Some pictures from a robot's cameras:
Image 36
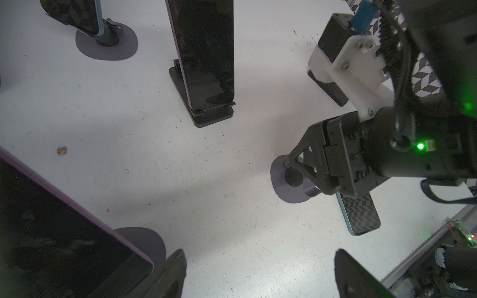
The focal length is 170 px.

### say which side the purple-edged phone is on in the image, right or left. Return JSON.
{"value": "left"}

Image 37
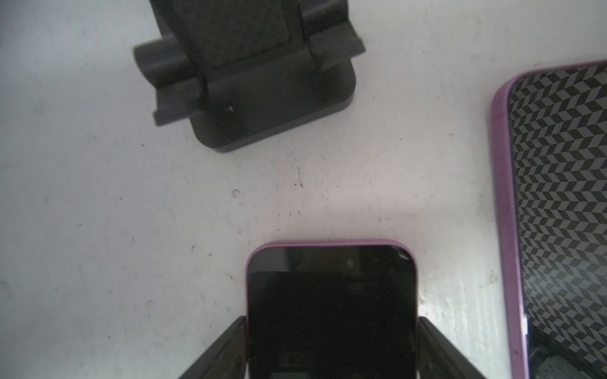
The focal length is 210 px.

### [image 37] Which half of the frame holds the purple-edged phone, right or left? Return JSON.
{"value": "right"}

